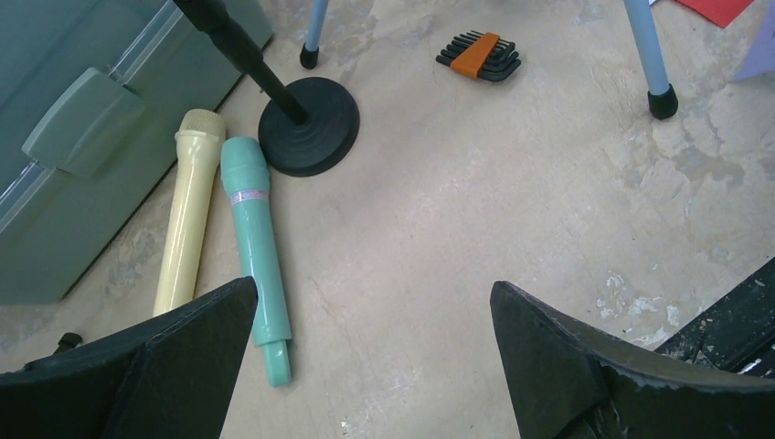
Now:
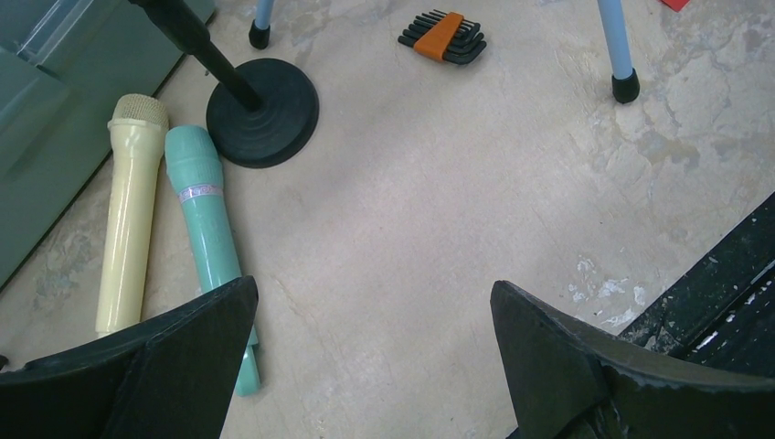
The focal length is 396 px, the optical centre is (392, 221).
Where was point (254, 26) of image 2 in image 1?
[304, 48]
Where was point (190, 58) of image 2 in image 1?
[248, 77]
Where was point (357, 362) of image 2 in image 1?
[382, 363]
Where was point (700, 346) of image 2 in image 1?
[741, 372]
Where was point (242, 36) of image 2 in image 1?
[294, 57]
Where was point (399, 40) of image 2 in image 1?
[437, 59]
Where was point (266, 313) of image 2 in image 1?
[301, 311]
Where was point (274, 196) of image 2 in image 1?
[314, 203]
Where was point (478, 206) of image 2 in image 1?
[507, 218]
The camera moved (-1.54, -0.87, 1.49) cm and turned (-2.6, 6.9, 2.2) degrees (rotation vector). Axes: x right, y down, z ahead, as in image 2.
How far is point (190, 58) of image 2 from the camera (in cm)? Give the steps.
Match in image 1: (248, 77)
Lens distortion: small
With the camera's turn undone = (248, 77) rotated by (2.6, -6.9, -2.2) degrees = (182, 55)
Parallax in x = 182 - 190 = -8 px, too small to triangulate
Depth by eye ≈ 41.1 cm
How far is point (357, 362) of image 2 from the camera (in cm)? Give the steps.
Match in image 1: (382, 363)
Lens distortion: small
With the camera's turn undone = (382, 363) rotated by (2.6, -6.9, -2.2) degrees = (340, 345)
Parallax in x = 340 - 357 = -17 px
Pixels from centre = 340 - 392 = -52 px
Depth = (focal length × move right - pixels from centre × move ahead) / parallax = (396 × (-1.54) - (-52) × 1.49) / (-17) = (-609.84 - (-77.48)) / (-17) = -532.36 / (-17) = 31.3 cm
